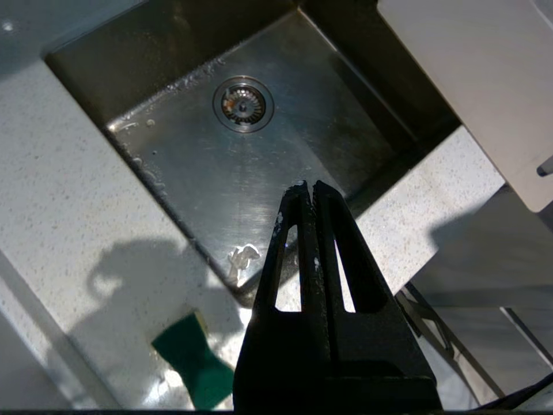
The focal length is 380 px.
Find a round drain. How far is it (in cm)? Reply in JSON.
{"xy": [243, 100], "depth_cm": 71.0}
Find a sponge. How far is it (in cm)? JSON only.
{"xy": [182, 340], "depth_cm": 36.1}
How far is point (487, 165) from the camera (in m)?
0.536
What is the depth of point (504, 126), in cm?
55.4
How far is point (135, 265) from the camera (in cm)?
38.8
